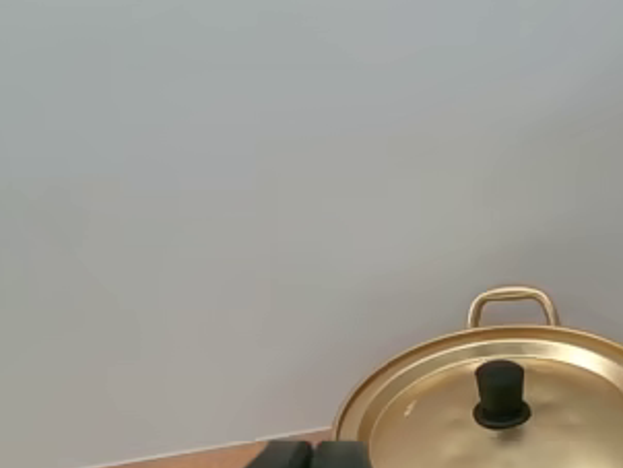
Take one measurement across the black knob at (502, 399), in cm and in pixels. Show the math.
Actual size ≈ 3.2 cm
Edge pixels: (502, 361), (502, 427)
Size in the image = 427 − 361 = 66 px
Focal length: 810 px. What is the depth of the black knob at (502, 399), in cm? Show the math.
Distance = focal length × actual size / size in the image = 810 × 3.2 / 66 = 39.3 cm
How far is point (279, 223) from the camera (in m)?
0.465
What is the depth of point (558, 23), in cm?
43.0
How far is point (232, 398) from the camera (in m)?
0.514
